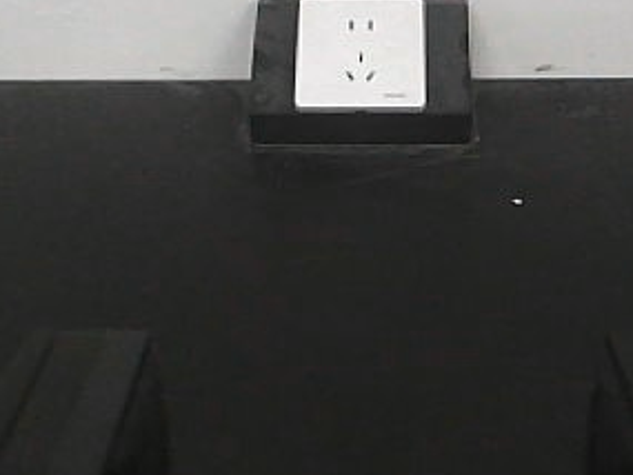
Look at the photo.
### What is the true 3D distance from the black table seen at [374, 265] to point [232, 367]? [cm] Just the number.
10.6

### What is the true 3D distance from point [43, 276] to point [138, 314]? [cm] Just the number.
6.8

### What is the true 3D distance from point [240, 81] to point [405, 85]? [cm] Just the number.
14.6

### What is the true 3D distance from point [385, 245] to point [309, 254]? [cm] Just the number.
4.4

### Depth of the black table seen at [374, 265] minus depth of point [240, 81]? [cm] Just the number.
-17.8

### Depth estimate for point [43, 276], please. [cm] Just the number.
63.0

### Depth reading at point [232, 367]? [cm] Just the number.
56.6

